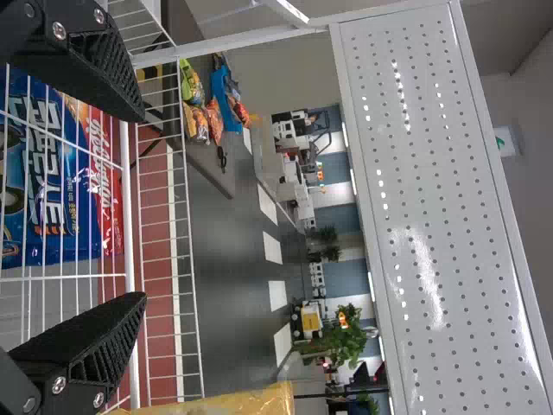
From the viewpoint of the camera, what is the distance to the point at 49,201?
428 mm

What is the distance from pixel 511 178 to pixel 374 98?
2409 mm

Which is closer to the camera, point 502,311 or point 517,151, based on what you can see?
point 502,311

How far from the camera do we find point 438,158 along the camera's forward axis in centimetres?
45.2

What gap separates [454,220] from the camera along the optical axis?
1.433 feet

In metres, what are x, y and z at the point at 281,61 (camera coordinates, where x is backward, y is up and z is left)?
(-2.029, 0.860, -0.005)

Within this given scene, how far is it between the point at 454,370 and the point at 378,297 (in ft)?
0.39

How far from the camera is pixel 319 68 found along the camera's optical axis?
2.11m

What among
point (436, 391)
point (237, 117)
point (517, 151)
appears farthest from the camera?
point (517, 151)

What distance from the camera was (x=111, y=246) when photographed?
1.608 feet

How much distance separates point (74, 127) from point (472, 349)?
0.58m

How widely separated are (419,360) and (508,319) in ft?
0.39

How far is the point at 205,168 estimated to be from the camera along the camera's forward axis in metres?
1.41

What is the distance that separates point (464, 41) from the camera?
18.68 inches

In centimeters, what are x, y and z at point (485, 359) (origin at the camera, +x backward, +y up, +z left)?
(-40.3, -18.4, -24.5)

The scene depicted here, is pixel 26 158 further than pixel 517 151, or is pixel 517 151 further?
pixel 517 151

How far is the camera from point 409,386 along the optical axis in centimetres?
40.7
